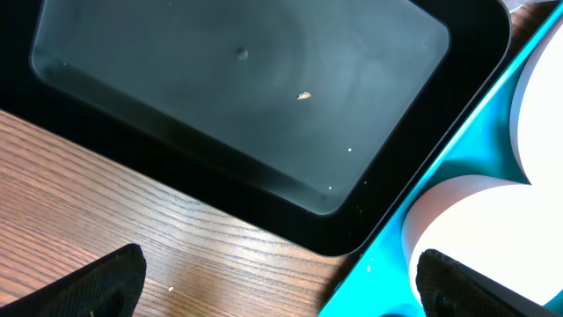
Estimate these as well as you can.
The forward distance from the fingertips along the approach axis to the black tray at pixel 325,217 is 12 centimeters.
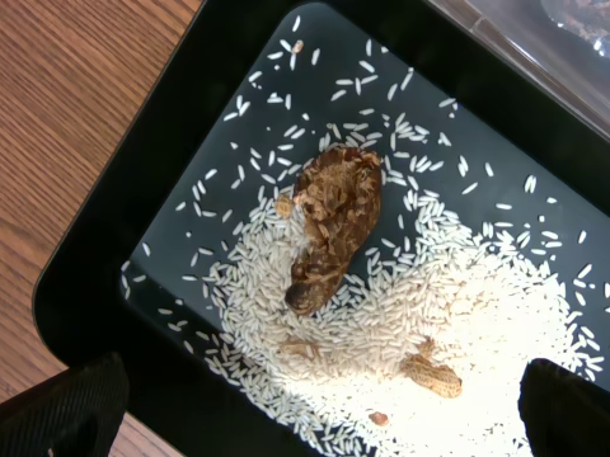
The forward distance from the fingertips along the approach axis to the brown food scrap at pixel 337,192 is 8 centimeters.
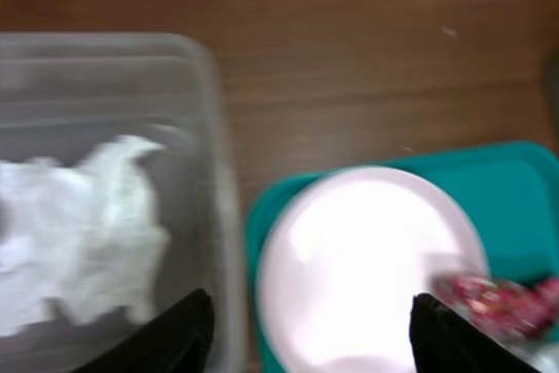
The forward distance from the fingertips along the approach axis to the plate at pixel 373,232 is 17 centimeters.
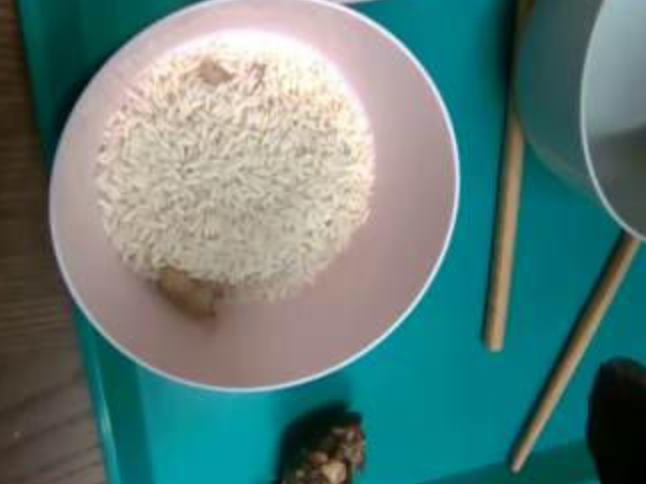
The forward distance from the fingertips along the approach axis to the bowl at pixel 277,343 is 9 centimeters.
